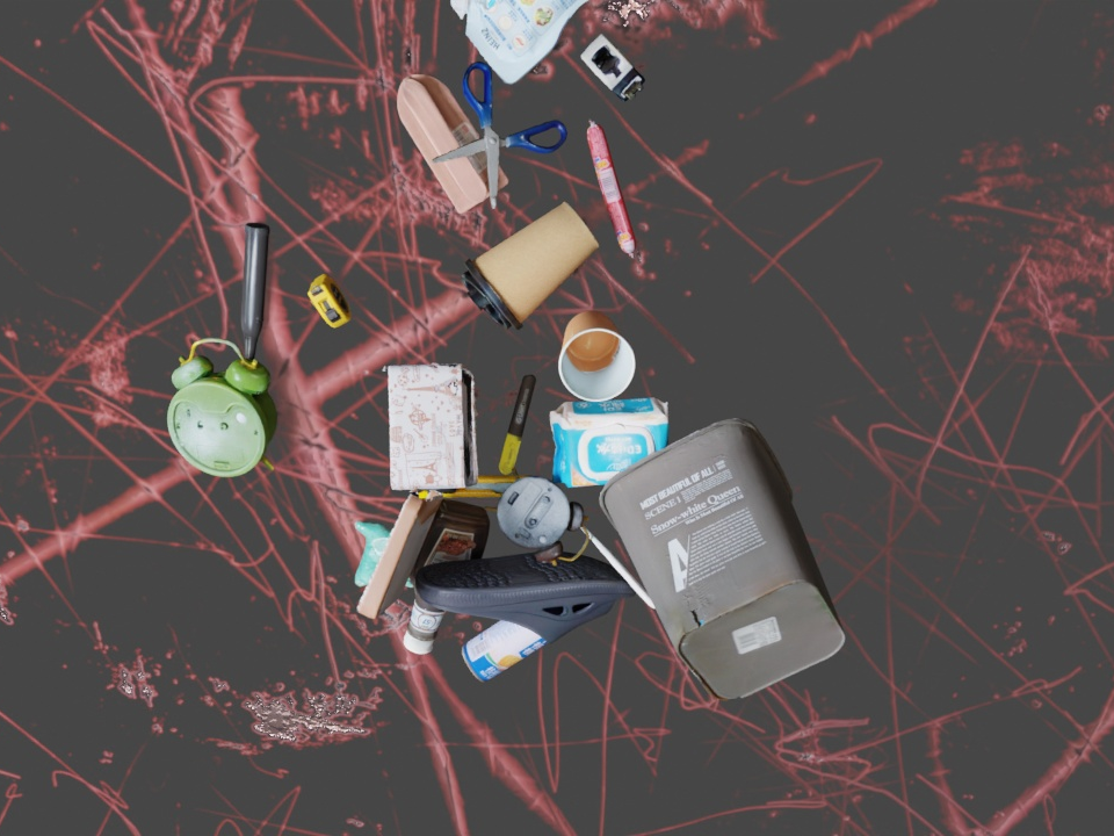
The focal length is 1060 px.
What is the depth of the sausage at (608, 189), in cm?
113.9
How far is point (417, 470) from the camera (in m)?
1.082
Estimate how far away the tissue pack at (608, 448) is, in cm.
121.1
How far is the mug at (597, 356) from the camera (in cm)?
114.4
